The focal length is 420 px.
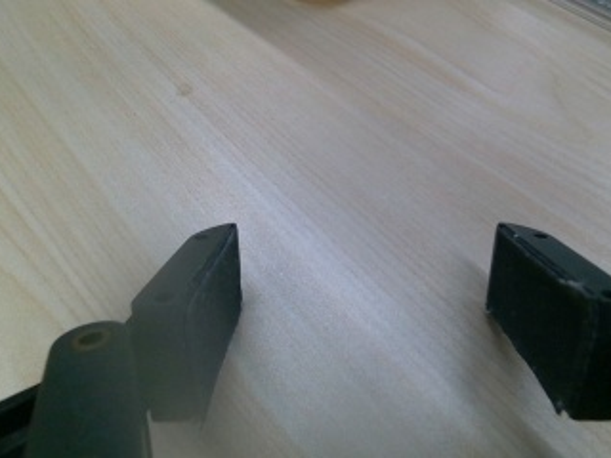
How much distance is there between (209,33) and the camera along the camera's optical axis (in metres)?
0.16

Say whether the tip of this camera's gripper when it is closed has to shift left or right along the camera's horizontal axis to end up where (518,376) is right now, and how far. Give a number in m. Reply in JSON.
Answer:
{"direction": "right", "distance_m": 0.034}

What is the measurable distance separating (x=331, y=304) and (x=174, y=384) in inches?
1.86

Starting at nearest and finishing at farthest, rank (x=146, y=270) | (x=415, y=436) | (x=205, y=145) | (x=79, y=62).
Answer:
(x=415, y=436), (x=146, y=270), (x=205, y=145), (x=79, y=62)

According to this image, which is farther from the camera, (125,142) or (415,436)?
(125,142)

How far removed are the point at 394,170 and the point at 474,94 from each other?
0.05 m

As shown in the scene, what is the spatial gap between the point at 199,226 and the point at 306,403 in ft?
0.18

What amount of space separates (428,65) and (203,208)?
0.10 m

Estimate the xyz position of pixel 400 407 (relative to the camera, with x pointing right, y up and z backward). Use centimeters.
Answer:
(2.1, -4.0, -9.1)

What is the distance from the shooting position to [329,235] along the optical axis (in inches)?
4.53

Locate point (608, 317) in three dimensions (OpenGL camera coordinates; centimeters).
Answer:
(4.6, -1.4, -6.0)

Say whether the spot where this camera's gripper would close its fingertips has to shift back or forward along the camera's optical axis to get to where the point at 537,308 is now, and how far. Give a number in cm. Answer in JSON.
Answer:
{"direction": "back", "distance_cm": 3.9}

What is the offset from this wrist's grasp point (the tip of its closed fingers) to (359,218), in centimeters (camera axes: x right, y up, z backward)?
(0.0, 1.2, -0.6)

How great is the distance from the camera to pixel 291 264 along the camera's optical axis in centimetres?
11.1

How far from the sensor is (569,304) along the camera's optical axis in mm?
65

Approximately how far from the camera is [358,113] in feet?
0.46

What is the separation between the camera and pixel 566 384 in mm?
66

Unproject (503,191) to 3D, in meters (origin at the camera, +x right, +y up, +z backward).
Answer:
(0.059, 0.011, -0.120)

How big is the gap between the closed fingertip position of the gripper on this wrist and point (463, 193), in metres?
0.04

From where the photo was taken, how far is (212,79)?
5.92 inches

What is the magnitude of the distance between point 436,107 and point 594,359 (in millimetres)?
98

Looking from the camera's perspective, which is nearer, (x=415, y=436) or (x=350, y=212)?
(x=415, y=436)

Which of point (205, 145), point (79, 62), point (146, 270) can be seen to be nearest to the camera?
point (146, 270)

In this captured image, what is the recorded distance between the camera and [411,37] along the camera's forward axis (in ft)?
0.52

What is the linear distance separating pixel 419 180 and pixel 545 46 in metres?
0.09

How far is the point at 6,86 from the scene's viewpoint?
153mm

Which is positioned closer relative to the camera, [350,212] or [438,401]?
[438,401]
